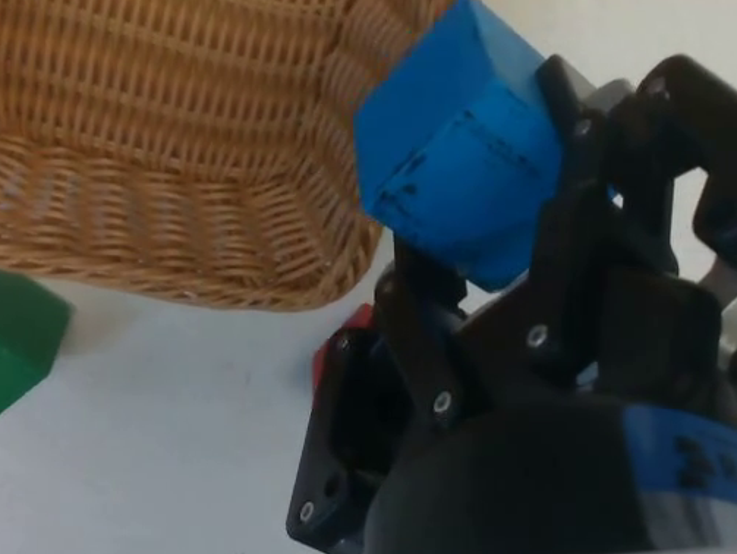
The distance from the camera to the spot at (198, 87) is 36.6 cm.
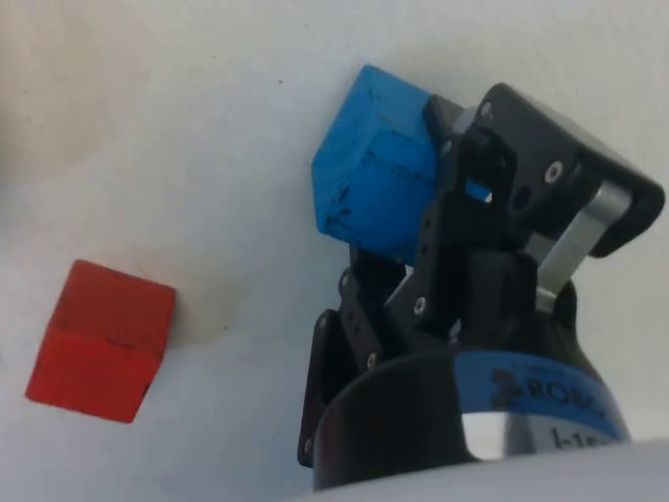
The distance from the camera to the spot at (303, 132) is 27.3 cm.
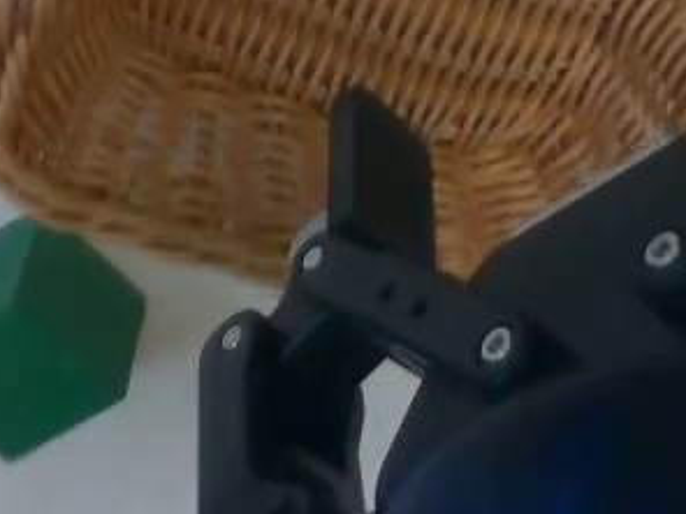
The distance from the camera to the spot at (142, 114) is 38.8 cm.
